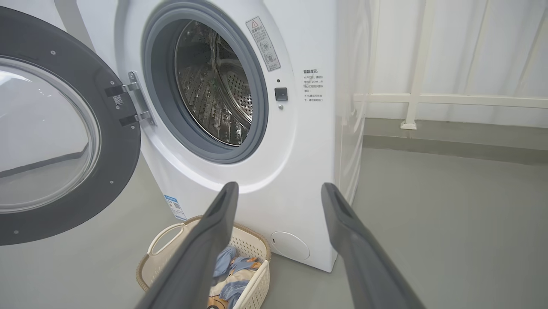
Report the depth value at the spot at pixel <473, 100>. approximately 95.0 cm
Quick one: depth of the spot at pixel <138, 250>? approximately 72.6 cm
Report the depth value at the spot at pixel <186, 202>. approximately 69.5 cm
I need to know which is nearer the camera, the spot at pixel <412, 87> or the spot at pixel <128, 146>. the spot at pixel <128, 146>
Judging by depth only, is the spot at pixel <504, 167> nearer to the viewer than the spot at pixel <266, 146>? no
